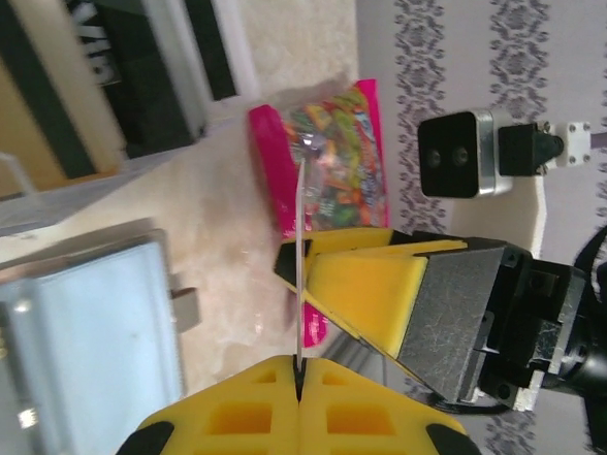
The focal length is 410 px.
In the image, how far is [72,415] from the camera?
17.1cm

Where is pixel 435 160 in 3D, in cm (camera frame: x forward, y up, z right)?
(20.8, 3.4, 6.7)

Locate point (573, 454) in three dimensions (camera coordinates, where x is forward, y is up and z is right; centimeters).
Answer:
(58.8, -33.0, 39.3)

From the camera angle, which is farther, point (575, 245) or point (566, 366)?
point (575, 245)

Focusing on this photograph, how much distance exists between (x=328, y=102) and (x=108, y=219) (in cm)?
25.9

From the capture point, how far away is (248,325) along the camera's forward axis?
319 millimetres

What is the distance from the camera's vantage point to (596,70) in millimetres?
537

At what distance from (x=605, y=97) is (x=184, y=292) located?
594 millimetres

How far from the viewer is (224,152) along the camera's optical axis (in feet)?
0.948

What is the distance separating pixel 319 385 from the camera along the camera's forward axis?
0.250 ft

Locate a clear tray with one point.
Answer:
(35, 201)

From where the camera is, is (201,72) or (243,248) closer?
(201,72)

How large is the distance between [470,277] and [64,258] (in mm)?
171

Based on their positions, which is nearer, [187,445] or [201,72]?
[187,445]

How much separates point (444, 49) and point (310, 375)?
0.639m

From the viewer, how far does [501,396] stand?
162 mm

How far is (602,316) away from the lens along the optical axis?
19.8 cm

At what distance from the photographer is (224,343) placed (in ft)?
0.952
